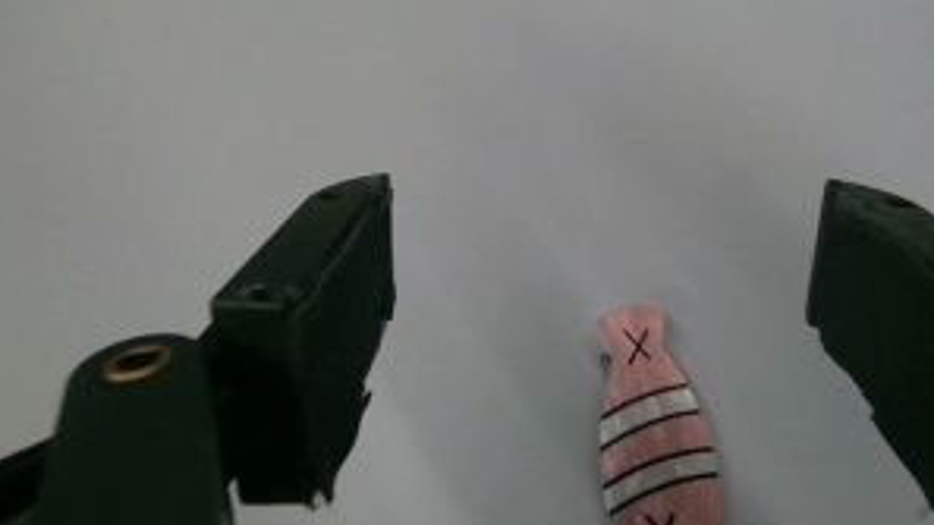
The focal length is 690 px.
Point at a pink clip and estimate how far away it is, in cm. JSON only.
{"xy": [658, 438], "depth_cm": 13.9}
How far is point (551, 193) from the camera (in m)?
0.173
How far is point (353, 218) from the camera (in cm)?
8.5
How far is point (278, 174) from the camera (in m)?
0.184
